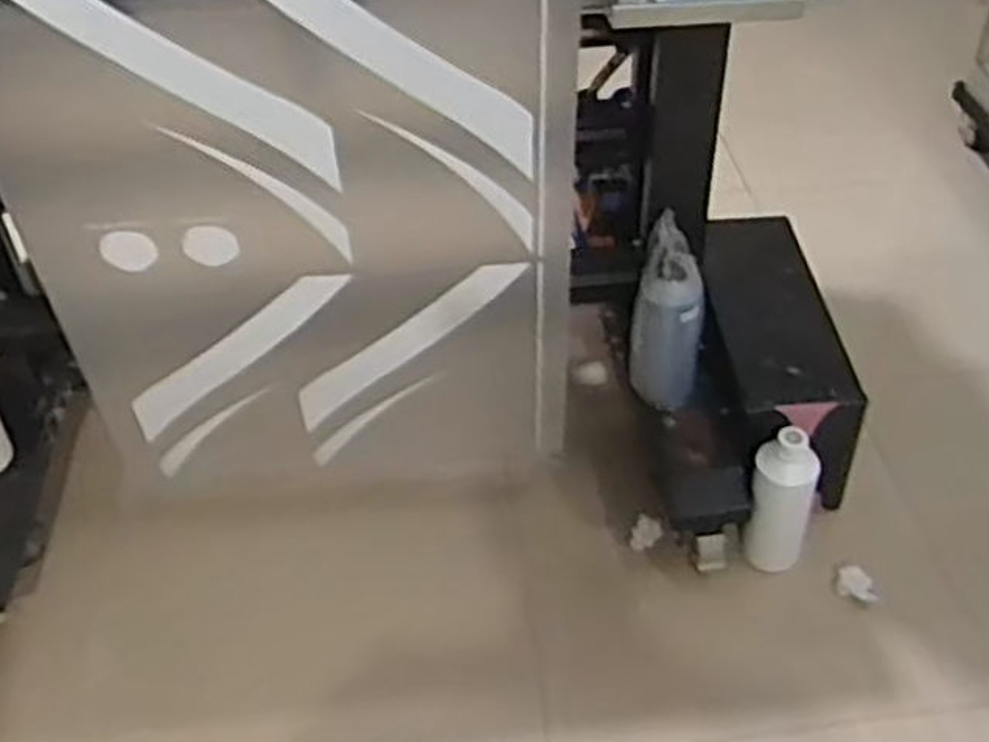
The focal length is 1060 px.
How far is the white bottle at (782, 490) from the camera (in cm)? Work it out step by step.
Opposite edges: (793, 424), (771, 573)
Physical span ≈ 20.5 cm
Apparent span = √((793 − 771)² + (573 − 424)²) = 151 px
Distance from the camera = focal length × physical span ÷ apparent span = 1060 × 20.5 ÷ 151 = 143.9 cm
